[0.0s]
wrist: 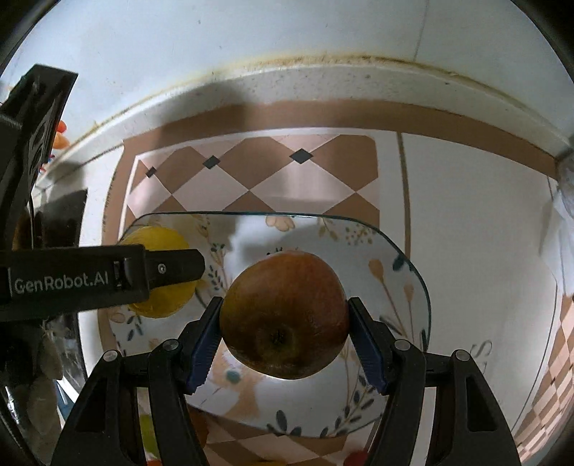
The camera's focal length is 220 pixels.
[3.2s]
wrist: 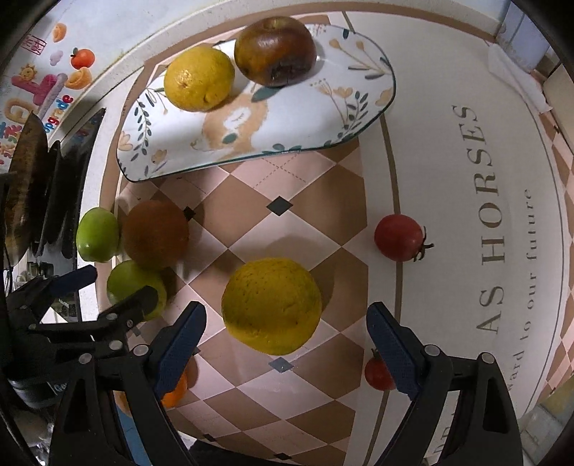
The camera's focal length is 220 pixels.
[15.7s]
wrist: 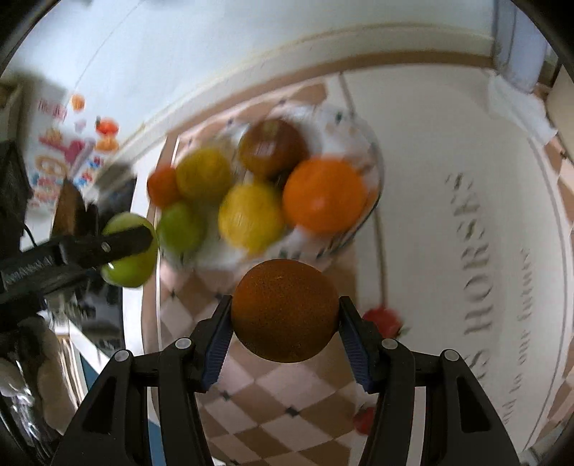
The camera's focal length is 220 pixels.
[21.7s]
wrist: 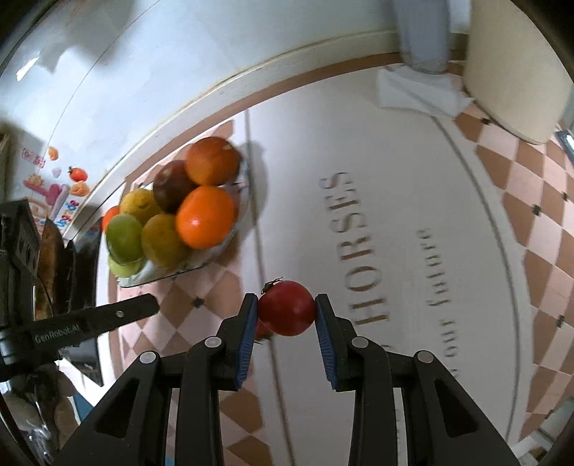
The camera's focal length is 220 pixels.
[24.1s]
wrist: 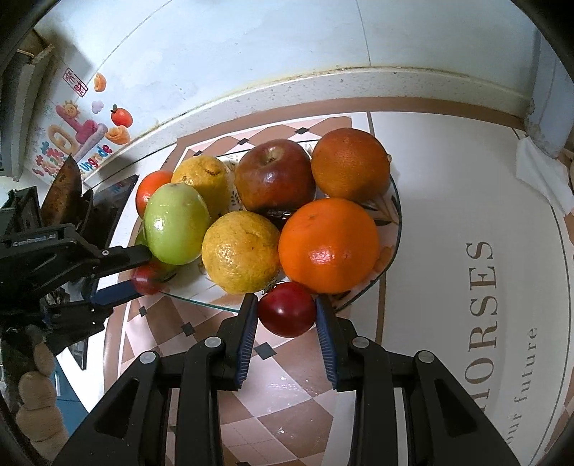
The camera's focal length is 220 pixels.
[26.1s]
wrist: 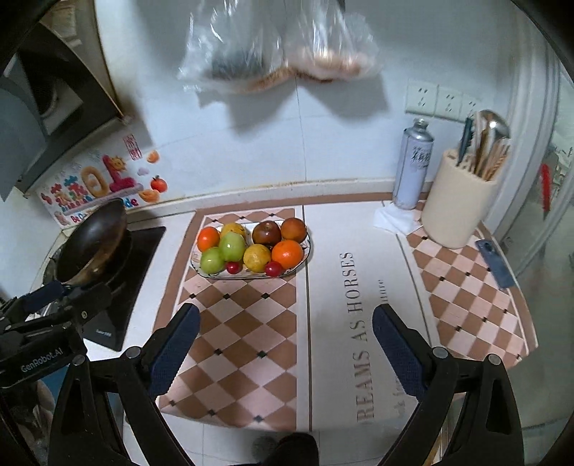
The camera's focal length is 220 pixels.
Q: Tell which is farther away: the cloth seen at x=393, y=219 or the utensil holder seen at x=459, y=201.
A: the cloth
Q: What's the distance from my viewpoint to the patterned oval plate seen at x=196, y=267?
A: roughly 46.9cm
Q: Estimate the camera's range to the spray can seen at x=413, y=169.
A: roughly 45.1cm
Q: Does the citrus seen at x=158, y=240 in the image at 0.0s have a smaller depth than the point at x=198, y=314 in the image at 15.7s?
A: yes
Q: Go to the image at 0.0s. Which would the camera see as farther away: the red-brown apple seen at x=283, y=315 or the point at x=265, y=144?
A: the point at x=265, y=144
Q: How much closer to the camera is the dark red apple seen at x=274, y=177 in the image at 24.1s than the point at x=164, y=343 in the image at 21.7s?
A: 8.8cm
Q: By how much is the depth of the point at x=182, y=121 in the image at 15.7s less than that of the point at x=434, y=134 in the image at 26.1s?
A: 11.1cm
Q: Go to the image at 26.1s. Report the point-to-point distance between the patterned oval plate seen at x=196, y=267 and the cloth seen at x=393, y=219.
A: roughly 48.3cm
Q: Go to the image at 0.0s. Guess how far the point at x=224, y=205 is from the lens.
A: roughly 17.8cm
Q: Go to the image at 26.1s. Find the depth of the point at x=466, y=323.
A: roughly 31.3cm
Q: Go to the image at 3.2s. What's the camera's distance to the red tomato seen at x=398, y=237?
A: roughly 11.7cm
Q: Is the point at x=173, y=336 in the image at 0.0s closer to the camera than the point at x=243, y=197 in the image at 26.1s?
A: yes
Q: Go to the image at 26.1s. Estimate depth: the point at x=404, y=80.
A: roughly 35.2cm
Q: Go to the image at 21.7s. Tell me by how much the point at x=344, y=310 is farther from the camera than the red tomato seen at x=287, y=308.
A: roughly 6.1cm
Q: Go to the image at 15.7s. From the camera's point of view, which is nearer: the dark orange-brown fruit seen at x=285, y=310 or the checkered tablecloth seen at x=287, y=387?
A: the dark orange-brown fruit
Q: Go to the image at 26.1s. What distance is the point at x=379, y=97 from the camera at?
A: roughly 40.0cm
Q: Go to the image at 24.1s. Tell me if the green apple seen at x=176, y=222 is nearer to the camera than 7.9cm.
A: no
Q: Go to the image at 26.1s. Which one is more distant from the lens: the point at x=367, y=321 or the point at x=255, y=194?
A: the point at x=255, y=194
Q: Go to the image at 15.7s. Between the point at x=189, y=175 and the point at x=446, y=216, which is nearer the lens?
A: the point at x=446, y=216
